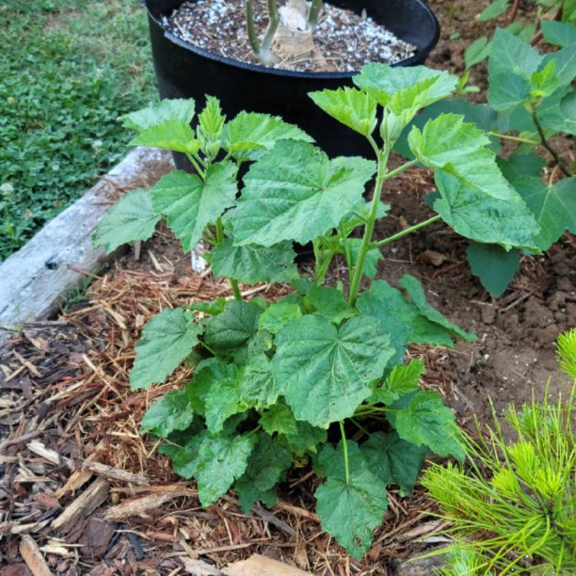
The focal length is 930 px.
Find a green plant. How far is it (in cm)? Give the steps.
Location: (317, 325)
Edge pixels: (271, 501), (336, 91)
Size in pixels = √((336 - 271)² + (501 - 91)²) = 415 px
Physical size ≈ 47.2 cm
Depth = focal length × physical size / size in pixels = 930 × 47.2 / 415 = 105.8 cm
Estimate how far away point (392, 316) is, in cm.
107.3
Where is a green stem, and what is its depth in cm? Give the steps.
Location: (369, 223)
Edge pixels: (352, 306), (385, 148)
Size in pixels = √((385 - 352)² + (306 - 148)²) = 161 px
Physical size ≈ 17.8 cm
Depth = focal length × physical size / size in pixels = 930 × 17.8 / 161 = 102.8 cm
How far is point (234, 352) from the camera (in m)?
1.143
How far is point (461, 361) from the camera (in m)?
1.398
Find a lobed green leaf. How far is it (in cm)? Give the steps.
Location: (296, 194)
Edge pixels: (232, 222), (373, 163)
Size in pixels = √((373 - 232)² + (222 - 163)²) = 153 px
Physical size ≈ 15.7 cm
Depth = focal length × physical size / size in pixels = 930 × 15.7 / 153 = 95.4 cm
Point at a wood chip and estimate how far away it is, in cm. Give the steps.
Location: (143, 504)
Edge pixels: (104, 515), (194, 491)
Size in pixels = √((194 - 104)² + (515 - 491)²) = 93 px
Physical size ≈ 11.6 cm
Depth = focal length × physical size / size in pixels = 930 × 11.6 / 93 = 116.0 cm
